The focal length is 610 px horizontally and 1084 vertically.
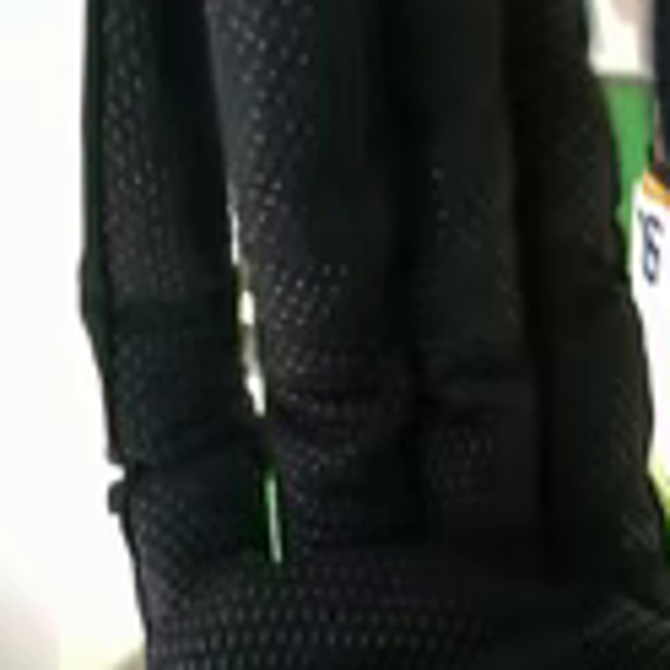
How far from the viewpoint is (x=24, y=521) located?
9.664ft

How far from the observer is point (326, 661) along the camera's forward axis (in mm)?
77

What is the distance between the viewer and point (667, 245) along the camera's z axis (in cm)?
63.0

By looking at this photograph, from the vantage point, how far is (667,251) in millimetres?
631
